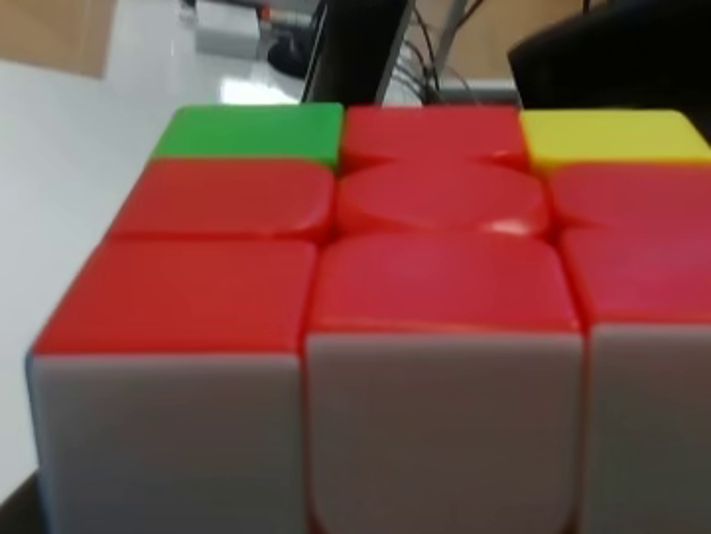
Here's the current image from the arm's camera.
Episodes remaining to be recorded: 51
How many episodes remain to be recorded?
51 episodes
Tell me how far it is between the point at (676, 274) and the cube at (446, 393). (Unit: inches)
0.7
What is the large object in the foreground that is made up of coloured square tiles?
It is a puzzle cube of the Rubik's type.
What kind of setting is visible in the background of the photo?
An indoor room with a pale floor
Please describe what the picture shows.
The picture shows a close-up of a puzzle cube with red, green, yellow and whitish-grey tiles, with dark objects and cables in a room behind it.
